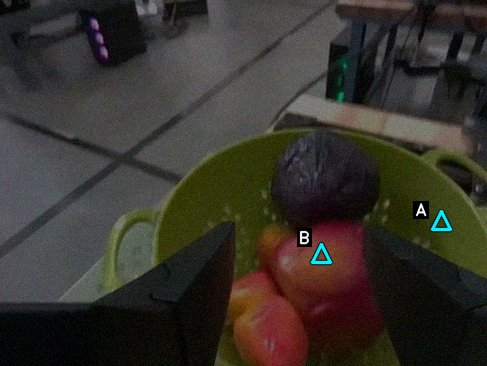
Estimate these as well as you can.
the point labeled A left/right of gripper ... right
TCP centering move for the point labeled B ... 0.012 meters to the right / 0.021 meters down
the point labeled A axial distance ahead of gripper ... 0.059 meters
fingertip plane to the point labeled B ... 0.027 meters
